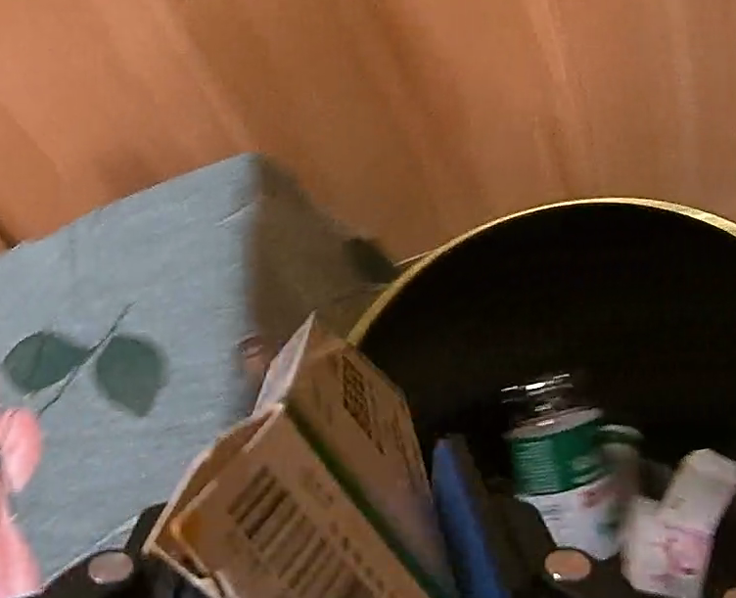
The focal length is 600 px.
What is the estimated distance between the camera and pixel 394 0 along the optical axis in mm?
607

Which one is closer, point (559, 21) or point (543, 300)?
point (543, 300)

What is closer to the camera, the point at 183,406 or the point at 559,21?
the point at 183,406

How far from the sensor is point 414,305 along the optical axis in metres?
0.324

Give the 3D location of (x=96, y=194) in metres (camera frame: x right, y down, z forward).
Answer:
(-0.381, -0.148, 0.778)

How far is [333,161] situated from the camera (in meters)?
0.763

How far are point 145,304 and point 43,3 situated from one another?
48.6 cm

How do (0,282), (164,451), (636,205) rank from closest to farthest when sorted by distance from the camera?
(164,451) < (636,205) < (0,282)

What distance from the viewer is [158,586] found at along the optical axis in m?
0.074

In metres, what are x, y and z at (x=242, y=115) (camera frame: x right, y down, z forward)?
(-0.153, -0.226, 0.705)

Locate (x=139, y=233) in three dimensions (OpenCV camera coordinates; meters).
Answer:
(-0.159, -0.046, 0.397)

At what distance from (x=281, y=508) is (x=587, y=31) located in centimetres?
59.3

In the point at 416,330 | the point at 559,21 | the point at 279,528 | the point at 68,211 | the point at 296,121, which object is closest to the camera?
the point at 279,528

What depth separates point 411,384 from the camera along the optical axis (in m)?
0.333

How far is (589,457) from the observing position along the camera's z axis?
0.342 m

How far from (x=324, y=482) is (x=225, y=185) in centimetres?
34.1

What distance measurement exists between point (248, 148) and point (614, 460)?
579 millimetres

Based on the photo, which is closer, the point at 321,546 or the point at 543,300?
the point at 321,546

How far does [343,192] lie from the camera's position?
798mm

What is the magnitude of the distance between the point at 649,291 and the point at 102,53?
64.0cm

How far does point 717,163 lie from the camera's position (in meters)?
0.336

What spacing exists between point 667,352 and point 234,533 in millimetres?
338

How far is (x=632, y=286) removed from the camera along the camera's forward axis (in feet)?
1.069
